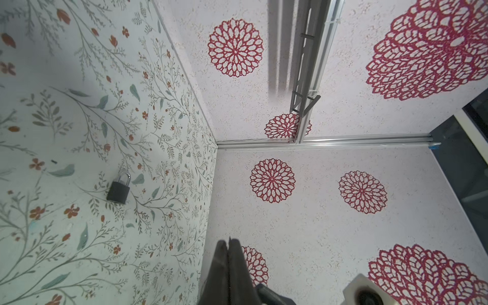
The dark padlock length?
5.2 cm
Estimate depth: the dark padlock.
28.2 cm
